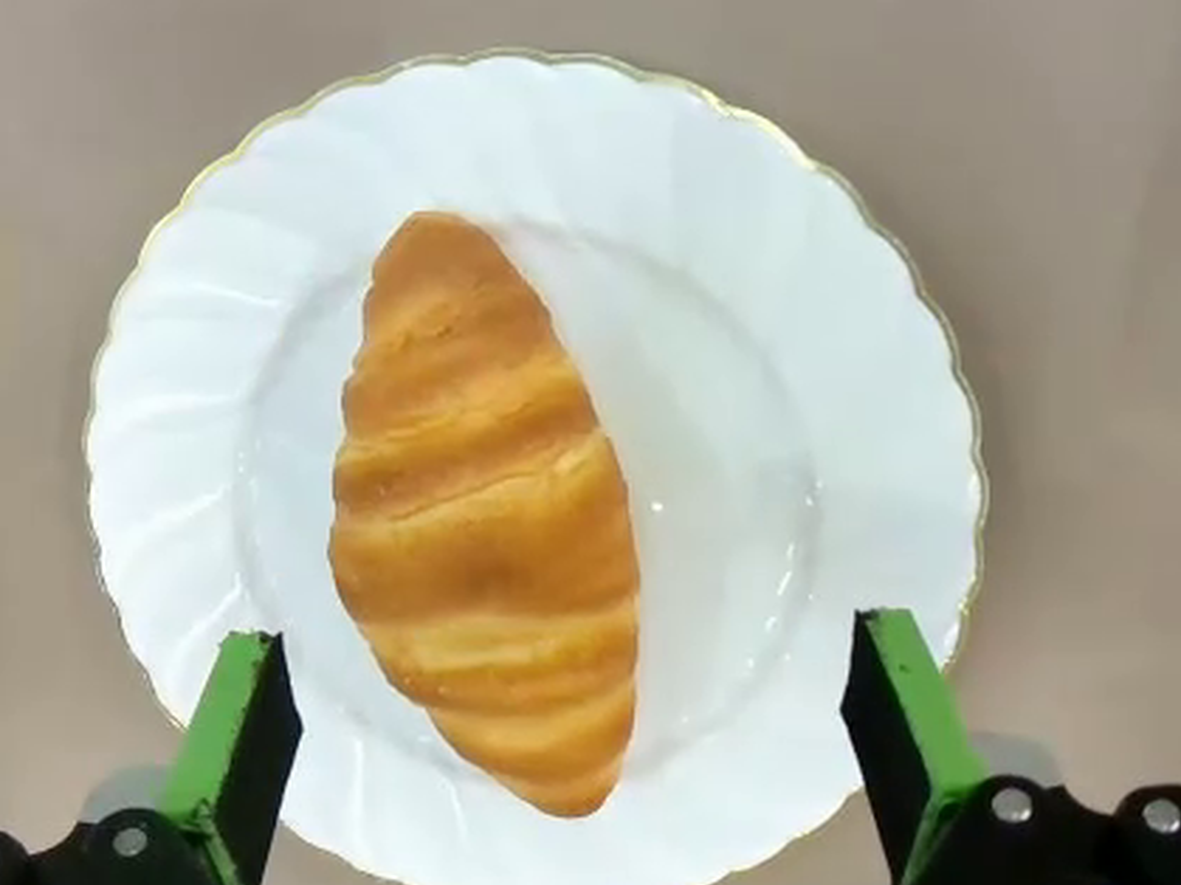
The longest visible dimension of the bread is 122 millimeters.
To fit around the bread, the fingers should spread 63 millimeters.
